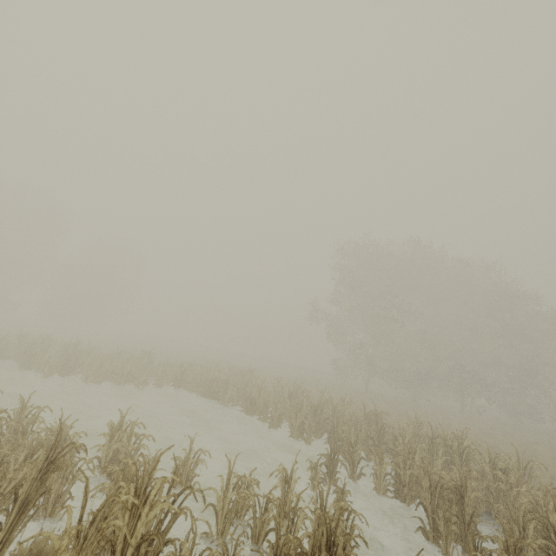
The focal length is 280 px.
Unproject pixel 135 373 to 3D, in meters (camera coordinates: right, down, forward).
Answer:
(-8.37, 5.57, 16.28)

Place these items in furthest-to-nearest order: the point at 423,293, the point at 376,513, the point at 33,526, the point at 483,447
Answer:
1. the point at 423,293
2. the point at 483,447
3. the point at 376,513
4. the point at 33,526

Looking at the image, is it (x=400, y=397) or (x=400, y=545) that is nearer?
(x=400, y=545)

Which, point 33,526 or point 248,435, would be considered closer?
point 33,526

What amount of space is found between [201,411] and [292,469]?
1096 cm

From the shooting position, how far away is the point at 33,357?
15.5m

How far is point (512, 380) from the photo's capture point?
2638cm

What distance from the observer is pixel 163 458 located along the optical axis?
9523 mm

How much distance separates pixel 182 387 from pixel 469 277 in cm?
2921

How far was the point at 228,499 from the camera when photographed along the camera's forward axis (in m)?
5.48

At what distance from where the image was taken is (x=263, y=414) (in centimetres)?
1407

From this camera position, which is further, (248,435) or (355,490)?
(248,435)

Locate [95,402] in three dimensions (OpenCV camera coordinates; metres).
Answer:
(-9.17, 6.25, 13.95)

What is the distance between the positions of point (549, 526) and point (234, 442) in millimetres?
9999

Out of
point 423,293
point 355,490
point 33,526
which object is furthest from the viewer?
point 423,293

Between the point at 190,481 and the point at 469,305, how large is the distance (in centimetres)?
3115

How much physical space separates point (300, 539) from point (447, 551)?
4536 mm

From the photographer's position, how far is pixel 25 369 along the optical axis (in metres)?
15.4

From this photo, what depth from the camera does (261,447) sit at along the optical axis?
11859 millimetres
